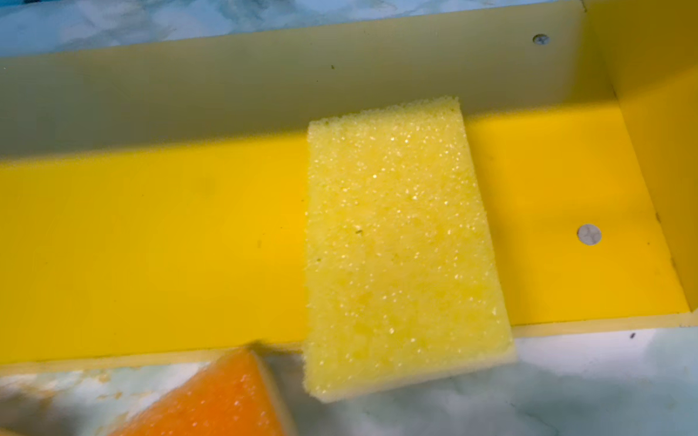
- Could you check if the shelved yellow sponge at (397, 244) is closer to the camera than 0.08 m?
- no
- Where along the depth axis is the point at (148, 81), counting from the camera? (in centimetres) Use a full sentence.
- The point at (148, 81) lies at roughly 28.2 cm from the camera.
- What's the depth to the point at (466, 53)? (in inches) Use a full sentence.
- The camera is separated from the point at (466, 53) by 9.2 in.
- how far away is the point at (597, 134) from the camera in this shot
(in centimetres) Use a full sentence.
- From the viewpoint of this photo, the point at (597, 134) is 17.6 cm away.
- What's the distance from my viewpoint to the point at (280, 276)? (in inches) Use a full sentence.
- The point at (280, 276) lies at roughly 7.0 in from the camera.
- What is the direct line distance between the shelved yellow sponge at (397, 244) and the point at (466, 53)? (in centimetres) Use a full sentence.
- The shelved yellow sponge at (397, 244) and the point at (466, 53) sit about 14.3 cm from each other.
